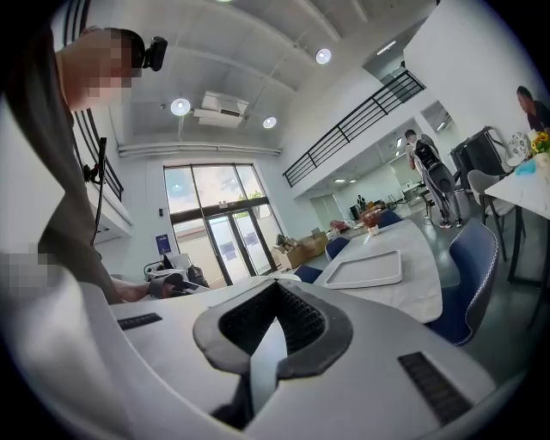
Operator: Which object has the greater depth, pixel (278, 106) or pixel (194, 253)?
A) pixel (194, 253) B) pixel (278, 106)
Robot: B)
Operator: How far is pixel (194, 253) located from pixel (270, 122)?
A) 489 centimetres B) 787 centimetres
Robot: A)
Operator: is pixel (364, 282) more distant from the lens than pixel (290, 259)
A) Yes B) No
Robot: B)
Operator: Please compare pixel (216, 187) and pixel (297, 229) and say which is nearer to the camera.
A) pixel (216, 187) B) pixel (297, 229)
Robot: A)
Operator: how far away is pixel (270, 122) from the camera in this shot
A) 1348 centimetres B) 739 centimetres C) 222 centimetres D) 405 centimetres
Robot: D)
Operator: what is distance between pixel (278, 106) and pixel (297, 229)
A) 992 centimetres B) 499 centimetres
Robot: B)
